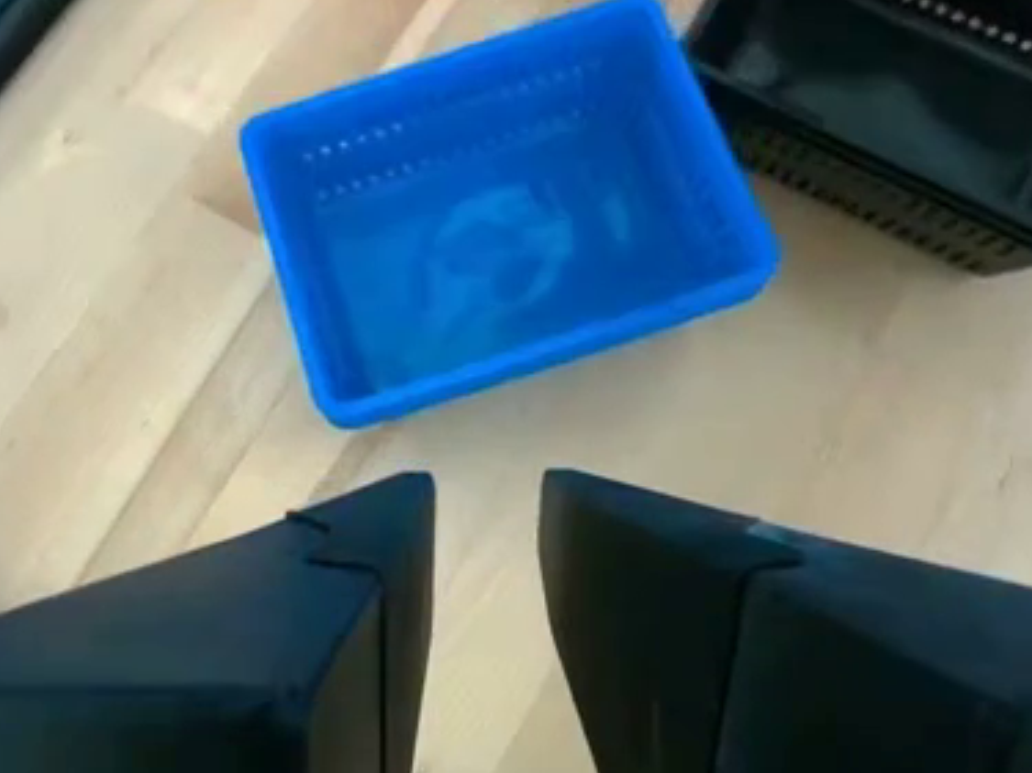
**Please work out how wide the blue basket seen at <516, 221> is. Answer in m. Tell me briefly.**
Probably around 0.155 metres.

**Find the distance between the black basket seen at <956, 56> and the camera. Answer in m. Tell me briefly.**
Roughly 0.373 metres.

